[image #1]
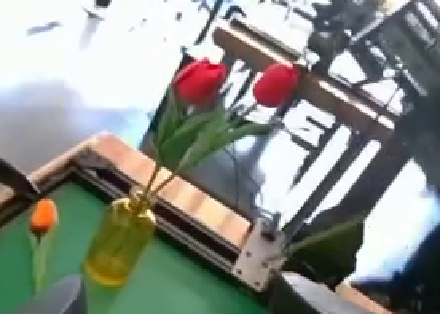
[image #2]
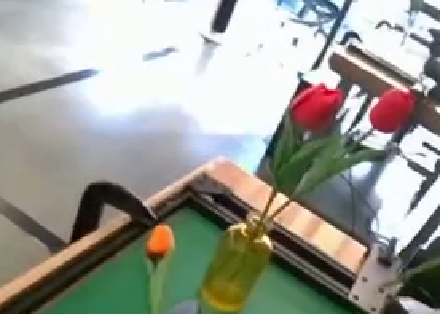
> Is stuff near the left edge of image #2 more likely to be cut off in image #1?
yes
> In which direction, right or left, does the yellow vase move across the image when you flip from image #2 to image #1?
left
